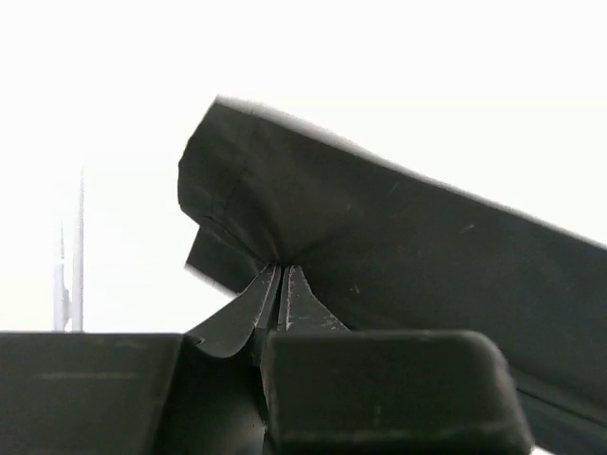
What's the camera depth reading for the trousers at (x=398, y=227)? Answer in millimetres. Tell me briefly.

The scene depth at the trousers at (x=398, y=227) is 179 millimeters.

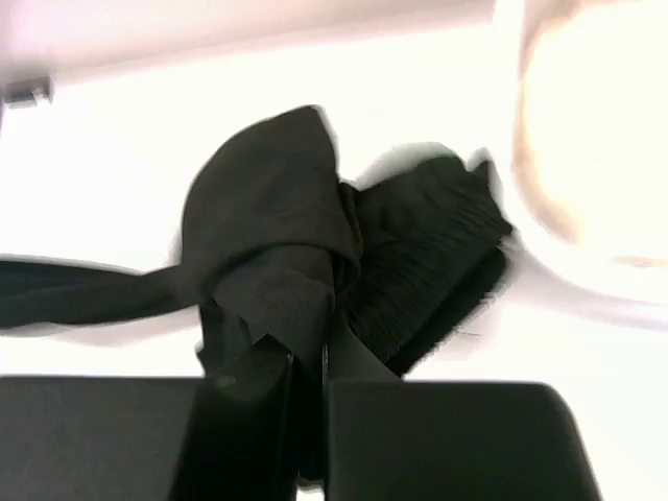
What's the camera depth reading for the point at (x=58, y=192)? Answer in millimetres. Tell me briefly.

The scene depth at the point at (x=58, y=192) is 644 millimeters.

